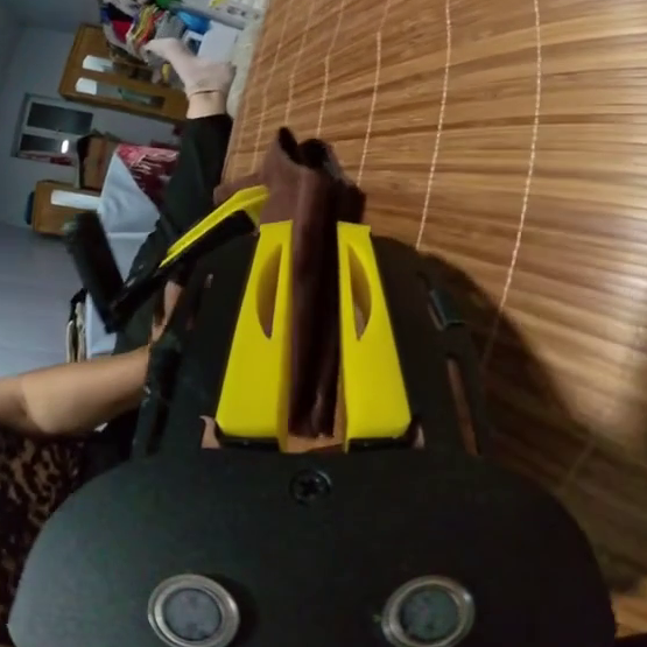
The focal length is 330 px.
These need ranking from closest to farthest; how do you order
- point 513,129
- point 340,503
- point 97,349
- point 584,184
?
point 340,503
point 584,184
point 513,129
point 97,349

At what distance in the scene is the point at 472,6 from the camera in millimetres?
113

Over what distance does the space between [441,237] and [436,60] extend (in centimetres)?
11.0

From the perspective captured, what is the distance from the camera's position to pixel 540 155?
0.109 m

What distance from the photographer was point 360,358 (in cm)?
7.9

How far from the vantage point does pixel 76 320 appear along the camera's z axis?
1.507 m

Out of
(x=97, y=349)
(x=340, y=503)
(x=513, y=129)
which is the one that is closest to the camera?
(x=340, y=503)

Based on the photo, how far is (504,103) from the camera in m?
0.117

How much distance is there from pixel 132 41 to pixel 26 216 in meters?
3.385

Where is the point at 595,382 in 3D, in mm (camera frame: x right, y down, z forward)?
(104, 30, 102)

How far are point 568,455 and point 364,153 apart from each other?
21.4cm

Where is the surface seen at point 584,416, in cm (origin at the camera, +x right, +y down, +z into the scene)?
(10.2, 4.4, 10.6)

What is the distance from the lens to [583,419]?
10.6 cm

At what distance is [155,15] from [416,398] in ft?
9.504

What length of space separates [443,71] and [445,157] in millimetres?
56

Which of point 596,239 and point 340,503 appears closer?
point 340,503

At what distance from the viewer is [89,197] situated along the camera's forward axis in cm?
335.2

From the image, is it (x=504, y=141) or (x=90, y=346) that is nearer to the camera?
(x=504, y=141)

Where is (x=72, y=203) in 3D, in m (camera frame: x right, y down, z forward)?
(-3.326, -1.368, 3.311)

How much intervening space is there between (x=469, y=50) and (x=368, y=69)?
0.094m

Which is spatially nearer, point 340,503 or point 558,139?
point 340,503

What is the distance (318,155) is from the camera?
238mm

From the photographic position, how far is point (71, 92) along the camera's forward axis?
273.3 cm
